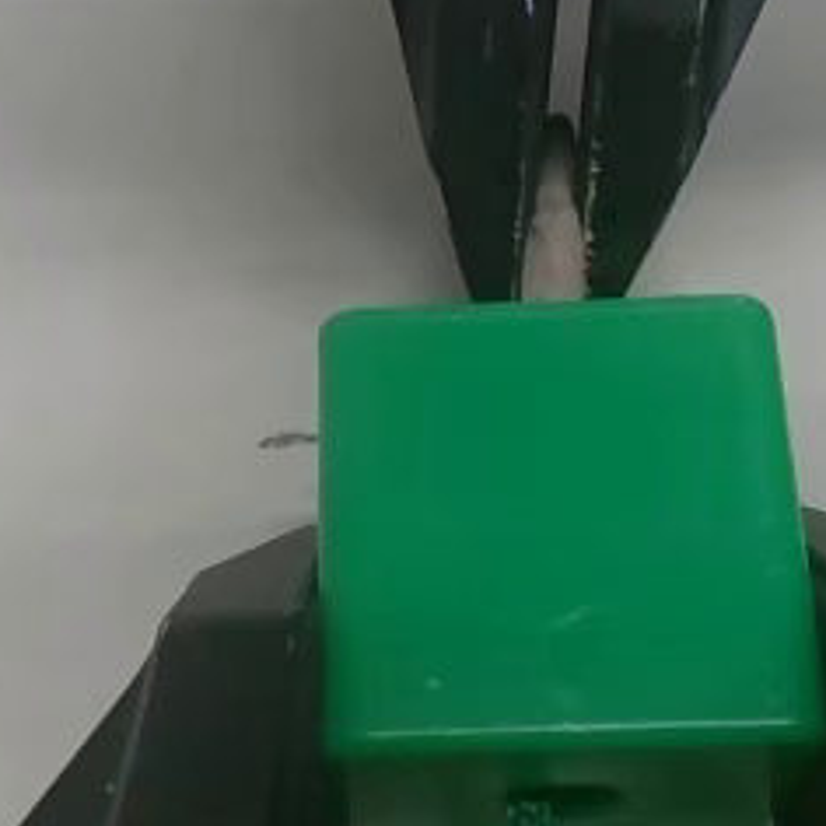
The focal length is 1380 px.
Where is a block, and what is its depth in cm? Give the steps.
Location: (561, 530)
Edge pixels: (319, 591), (805, 569)
Span in the image = √((805 − 319)² + (591 − 569)²) = 486 px
Physical span ≈ 2.8 cm
Depth = focal length × physical span / span in the image = 1380 × 2.8 / 486 = 8.0 cm
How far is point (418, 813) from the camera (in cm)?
8.3
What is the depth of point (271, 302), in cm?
11.7
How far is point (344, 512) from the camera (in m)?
0.081
